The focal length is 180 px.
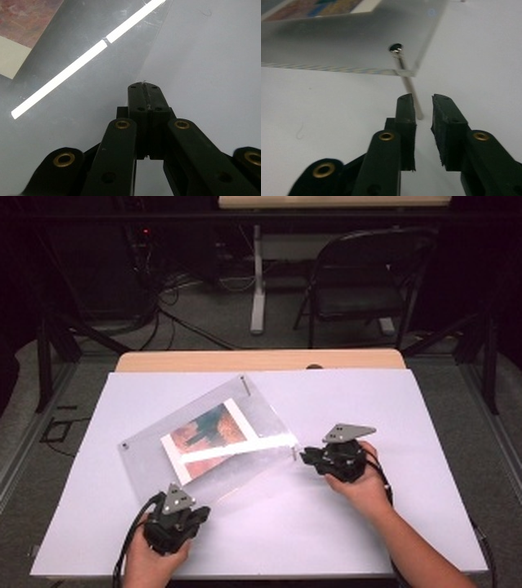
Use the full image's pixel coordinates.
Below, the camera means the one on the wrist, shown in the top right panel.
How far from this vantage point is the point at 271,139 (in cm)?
15.1

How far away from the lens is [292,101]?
174 mm

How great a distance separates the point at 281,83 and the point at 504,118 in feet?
0.698

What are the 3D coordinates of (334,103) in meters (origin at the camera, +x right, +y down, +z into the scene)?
(-0.051, 0.005, 0.166)

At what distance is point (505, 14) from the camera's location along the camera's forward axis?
0.221 m

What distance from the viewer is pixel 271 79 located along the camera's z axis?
199 mm

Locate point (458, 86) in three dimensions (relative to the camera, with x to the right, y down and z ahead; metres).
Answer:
(0.062, -0.011, 0.157)

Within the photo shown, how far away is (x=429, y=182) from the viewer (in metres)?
0.112

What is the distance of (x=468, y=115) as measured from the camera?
0.452 ft

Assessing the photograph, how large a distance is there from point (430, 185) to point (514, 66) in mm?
139

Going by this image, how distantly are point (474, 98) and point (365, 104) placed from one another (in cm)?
9.5

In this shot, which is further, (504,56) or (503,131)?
(504,56)

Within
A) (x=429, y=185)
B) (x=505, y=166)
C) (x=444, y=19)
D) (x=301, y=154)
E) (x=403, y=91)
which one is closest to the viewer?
(x=505, y=166)

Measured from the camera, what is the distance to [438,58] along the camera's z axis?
0.184 meters

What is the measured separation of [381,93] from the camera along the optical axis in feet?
0.541

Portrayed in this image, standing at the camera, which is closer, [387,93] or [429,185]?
[429,185]

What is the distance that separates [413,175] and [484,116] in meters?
0.072
